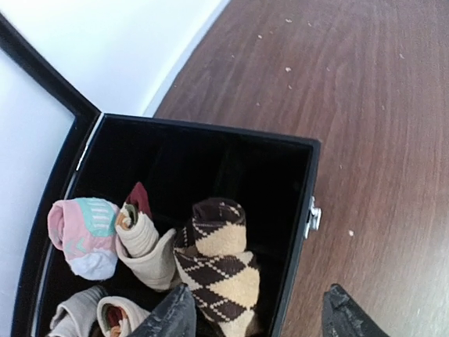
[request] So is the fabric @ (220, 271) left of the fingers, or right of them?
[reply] left
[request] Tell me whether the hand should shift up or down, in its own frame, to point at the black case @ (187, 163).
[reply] down
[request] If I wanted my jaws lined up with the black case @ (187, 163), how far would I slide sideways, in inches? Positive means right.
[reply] -2.8
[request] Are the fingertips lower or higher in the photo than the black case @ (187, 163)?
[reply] lower
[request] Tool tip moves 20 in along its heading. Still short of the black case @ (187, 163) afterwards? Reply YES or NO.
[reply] NO
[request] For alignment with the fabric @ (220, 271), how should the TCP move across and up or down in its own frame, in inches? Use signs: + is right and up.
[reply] (-1.1, -2.3)
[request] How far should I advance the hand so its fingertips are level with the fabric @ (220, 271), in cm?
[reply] 6.7
